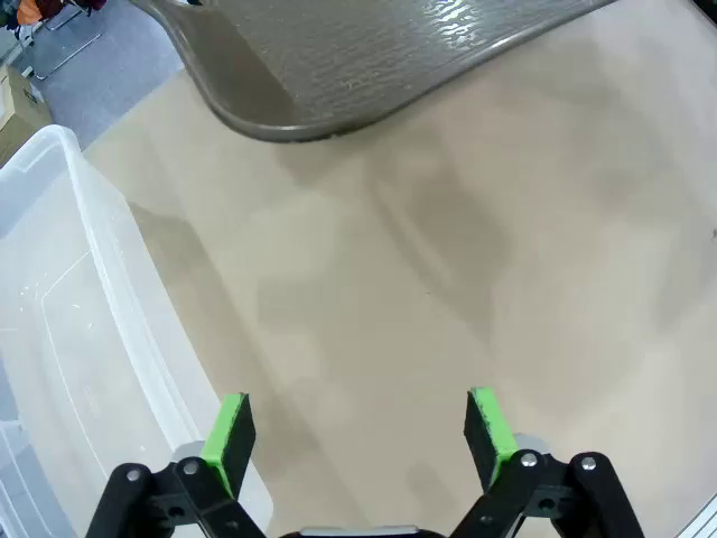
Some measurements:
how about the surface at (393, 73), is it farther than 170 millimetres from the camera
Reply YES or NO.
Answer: YES.
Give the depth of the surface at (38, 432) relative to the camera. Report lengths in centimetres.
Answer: 27.5 centimetres.
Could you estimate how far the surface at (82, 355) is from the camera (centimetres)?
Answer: 28.4 centimetres.
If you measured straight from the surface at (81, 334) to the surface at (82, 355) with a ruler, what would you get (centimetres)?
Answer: 1.8 centimetres.
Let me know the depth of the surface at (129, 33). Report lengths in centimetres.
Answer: 154.2 centimetres.
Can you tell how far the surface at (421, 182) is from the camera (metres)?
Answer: 0.276 metres.
